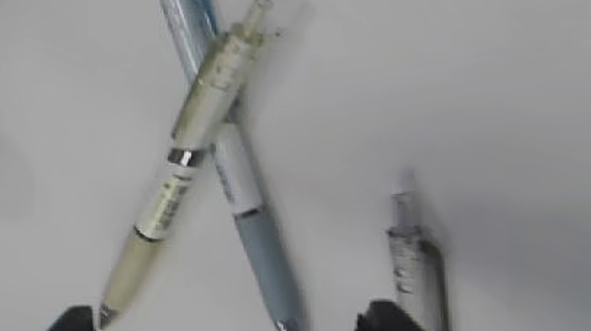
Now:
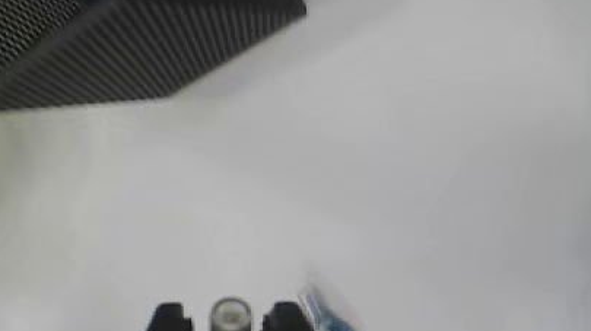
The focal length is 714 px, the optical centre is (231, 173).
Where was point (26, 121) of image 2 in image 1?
out of view
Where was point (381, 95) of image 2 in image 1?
out of view
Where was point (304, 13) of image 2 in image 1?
out of view
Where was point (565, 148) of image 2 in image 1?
out of view
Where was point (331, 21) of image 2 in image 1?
out of view
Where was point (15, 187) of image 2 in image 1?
out of view
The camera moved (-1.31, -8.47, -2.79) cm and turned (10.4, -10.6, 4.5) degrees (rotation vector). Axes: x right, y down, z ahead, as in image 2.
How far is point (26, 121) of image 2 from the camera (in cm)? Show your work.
Same point in image 1: out of view, so can't triangulate
Depth ≈ 34.8 cm
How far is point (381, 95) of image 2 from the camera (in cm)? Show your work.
Same point in image 1: out of view, so can't triangulate
Depth ≈ 25.5 cm
